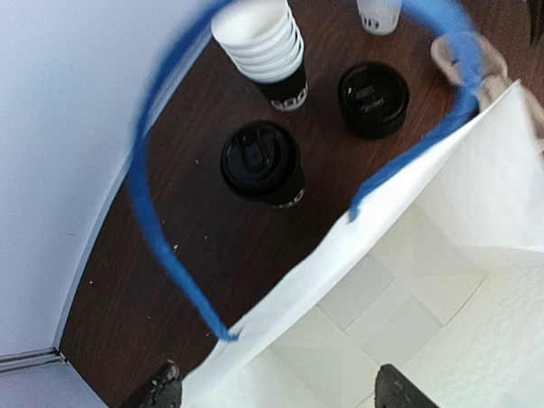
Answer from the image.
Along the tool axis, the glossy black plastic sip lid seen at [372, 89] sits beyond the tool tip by 12.8 inches.
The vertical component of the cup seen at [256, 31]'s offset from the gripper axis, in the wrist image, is 6.3 inches up.
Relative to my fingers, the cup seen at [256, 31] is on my left.
